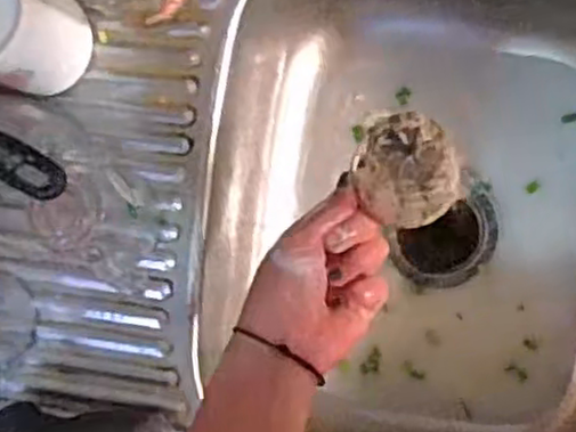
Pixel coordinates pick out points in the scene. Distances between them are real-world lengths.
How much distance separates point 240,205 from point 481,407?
0.900 ft

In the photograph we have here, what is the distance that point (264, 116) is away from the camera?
0.709 metres

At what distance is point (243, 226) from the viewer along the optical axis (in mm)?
704

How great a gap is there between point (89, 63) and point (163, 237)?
0.148 metres

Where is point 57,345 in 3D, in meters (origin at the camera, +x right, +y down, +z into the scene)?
(-0.180, 0.103, 0.641)

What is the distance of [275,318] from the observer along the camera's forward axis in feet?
1.512

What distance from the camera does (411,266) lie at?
0.711 m

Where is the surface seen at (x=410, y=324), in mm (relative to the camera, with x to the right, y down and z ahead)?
(109, 97, 705)

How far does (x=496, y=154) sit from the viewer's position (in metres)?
0.707

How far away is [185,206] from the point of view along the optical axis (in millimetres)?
618

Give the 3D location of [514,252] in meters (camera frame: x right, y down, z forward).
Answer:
(0.200, 0.032, 0.694)

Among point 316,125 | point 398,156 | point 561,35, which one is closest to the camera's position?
point 398,156

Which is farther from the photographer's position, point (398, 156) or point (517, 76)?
point (517, 76)

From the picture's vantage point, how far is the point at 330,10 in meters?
0.715

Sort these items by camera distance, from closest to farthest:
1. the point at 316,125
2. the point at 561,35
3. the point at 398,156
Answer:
the point at 398,156
the point at 561,35
the point at 316,125

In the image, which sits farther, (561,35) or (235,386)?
(561,35)

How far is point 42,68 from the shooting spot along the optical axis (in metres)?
0.597

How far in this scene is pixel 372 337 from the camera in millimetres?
714

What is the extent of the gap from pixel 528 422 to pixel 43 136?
45.2cm

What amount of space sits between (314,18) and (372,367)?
31.3 centimetres

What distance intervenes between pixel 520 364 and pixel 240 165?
0.978 feet

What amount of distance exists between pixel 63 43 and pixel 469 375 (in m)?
0.427

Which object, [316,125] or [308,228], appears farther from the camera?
[316,125]
